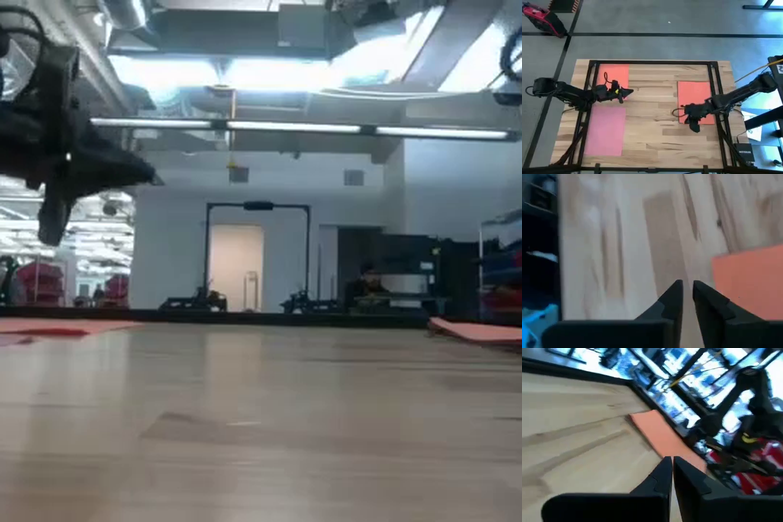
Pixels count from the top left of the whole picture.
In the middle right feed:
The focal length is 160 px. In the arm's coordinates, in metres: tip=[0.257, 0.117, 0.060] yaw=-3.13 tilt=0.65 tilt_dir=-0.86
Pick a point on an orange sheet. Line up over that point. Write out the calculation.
Orange sheet: pixel (773, 280)
Where the gripper would land: (715, 285)
Offset right in the image ≈ 0.057 m
Offset up in the image ≈ 0.005 m
Image right, in the arm's axes = (cos(yaw), sin(yaw)) = (cos(-3.13), sin(-3.13)) = (-1.000, -0.012)
Image up, in the arm's axes = (-sin(yaw), cos(yaw)) = (0.012, -1.000)
Move = offset right × image right + offset up × image up = 0.057 × (-1.000, -0.012) + 0.005 × (0.012, -1.000) = (-0.057, -0.006) m
Target = tip + move = (0.257, 0.117) + (-0.057, -0.006) = (0.200, 0.111) m
Length of the move = √((-0.057)² + (-0.006)²) = 0.057 m
Lined up before the move (within 0.02 m)? 0.057 ≥ 0.02, so no
